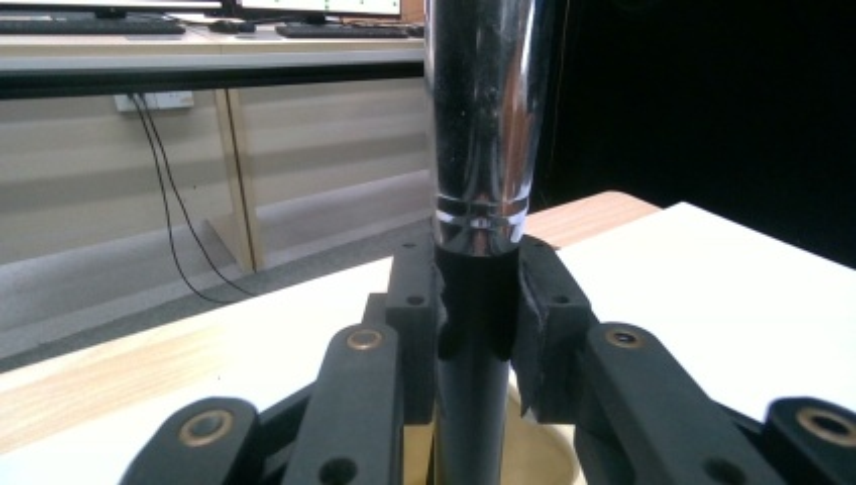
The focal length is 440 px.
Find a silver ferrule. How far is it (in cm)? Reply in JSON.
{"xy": [485, 35], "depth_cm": 6.8}
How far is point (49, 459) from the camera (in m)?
0.234
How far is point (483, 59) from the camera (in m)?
0.068
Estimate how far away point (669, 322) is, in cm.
37.3
